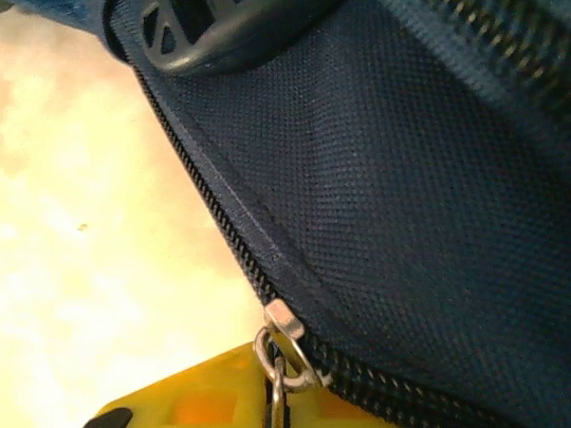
Q1. If you measured from the camera, how much farther would the point at <15, 206> be than the point at <292, 199>, in cm? Roughly is fine.
A1. Roughly 9 centimeters.

Q2. If you measured from the camera, how much farther would the point at <68, 144> be than the point at <158, 338>, in cm? Roughly is fine.
A2. Roughly 3 centimeters.

Q3. i need the depth for the point at <49, 69>
Use cm. Roughly is fine.
A3. Roughly 18 centimeters.

Q4. Is the point at <21, 247> out past 30 centimeters from the camera? Write 1 for yes and 0 for no.
A4. 0

Q5. In this picture, how far from the camera is the point at <328, 171>, in cm? Roughly is fine.
A5. Depth: 8 centimeters.

Q6. Now find how far the point at <21, 247> is from the point at <292, 199>. Use cm. Roughly is fine.
A6. My estimate is 14 centimeters.

